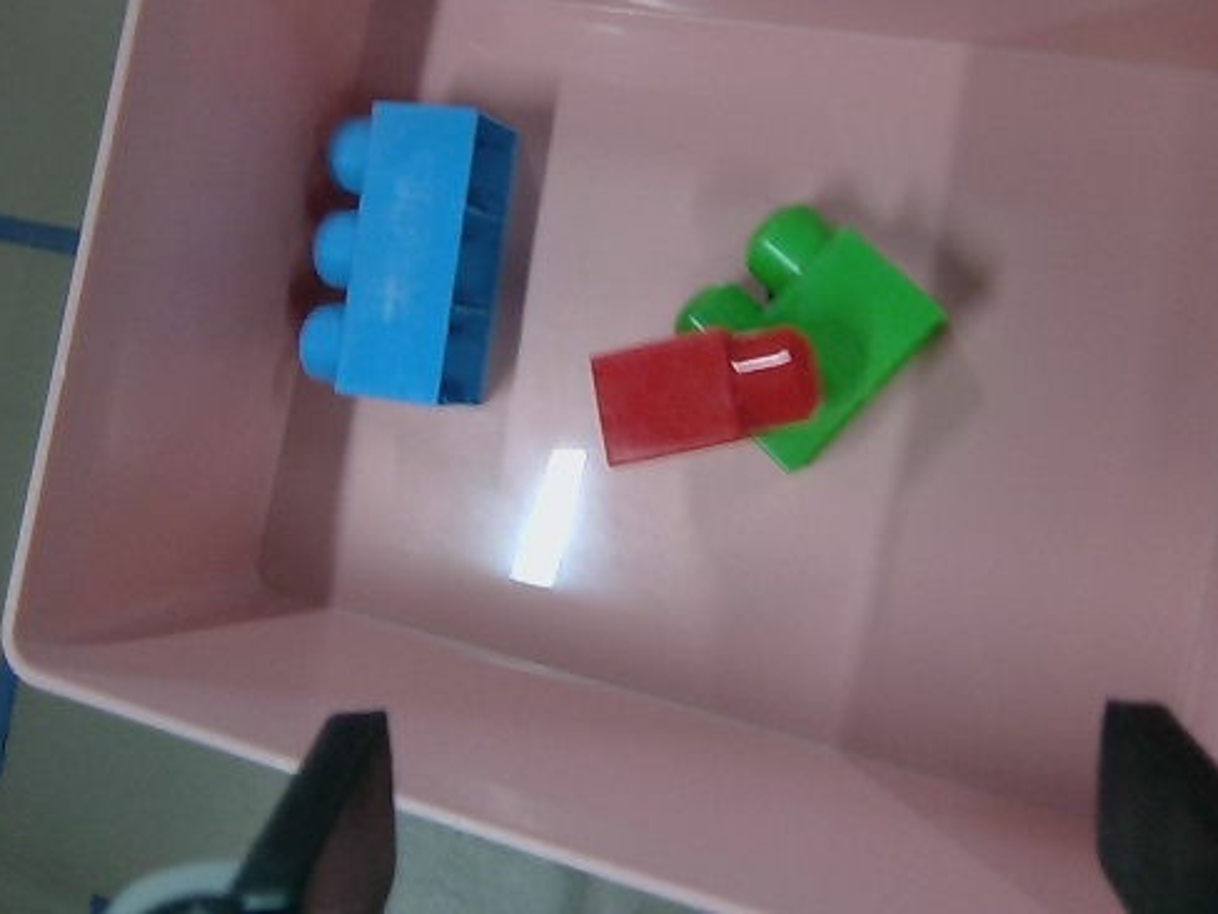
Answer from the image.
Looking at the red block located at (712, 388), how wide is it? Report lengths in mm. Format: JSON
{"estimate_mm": 29}
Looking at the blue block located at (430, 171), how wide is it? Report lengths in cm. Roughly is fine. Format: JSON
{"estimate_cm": 6}
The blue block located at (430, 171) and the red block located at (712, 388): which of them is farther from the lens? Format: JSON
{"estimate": "blue block"}
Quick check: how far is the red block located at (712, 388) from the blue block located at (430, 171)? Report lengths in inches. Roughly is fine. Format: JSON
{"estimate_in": 5}
